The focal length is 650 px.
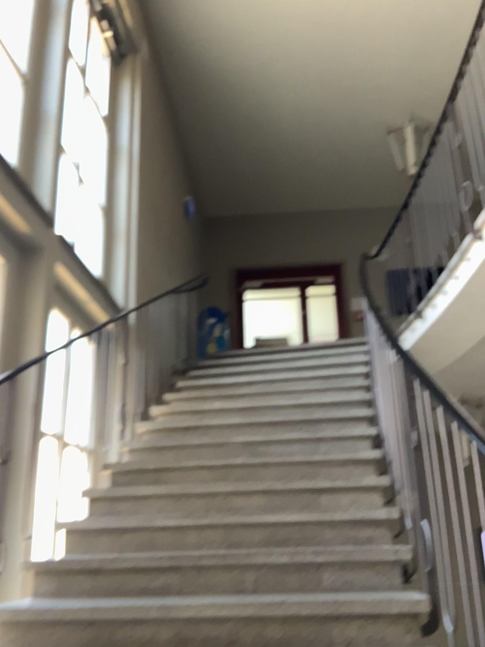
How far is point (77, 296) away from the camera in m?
4.54

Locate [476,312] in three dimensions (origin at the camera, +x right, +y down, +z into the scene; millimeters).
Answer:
(1659, -81, 4617)

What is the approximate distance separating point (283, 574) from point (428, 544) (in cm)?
76

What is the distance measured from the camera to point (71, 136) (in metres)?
4.47

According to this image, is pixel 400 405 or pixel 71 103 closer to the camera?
pixel 400 405

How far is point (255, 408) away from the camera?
4627 millimetres

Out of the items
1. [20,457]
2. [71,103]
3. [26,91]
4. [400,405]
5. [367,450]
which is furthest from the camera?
[71,103]

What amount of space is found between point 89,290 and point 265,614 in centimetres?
286

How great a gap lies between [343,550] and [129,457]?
1.60 metres

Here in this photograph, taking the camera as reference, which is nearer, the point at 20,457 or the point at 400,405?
the point at 400,405

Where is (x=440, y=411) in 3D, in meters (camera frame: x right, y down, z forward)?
(0.62, 0.28, 2.05)

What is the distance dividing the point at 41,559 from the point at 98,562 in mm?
288

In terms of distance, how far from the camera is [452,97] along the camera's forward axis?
4181 millimetres

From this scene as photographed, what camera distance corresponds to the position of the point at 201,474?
3.57 m

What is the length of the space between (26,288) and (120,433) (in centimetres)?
115

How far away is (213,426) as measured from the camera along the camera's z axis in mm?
4327

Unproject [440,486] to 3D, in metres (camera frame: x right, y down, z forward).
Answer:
(0.62, 0.52, 2.06)

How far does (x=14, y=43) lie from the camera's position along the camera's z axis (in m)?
3.90

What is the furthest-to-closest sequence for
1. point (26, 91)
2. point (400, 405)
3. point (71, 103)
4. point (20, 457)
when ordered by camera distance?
point (71, 103)
point (26, 91)
point (20, 457)
point (400, 405)

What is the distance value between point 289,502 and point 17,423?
1498mm

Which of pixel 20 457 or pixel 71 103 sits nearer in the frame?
pixel 20 457

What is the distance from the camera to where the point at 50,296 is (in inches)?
172

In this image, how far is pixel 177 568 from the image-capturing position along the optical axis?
111 inches
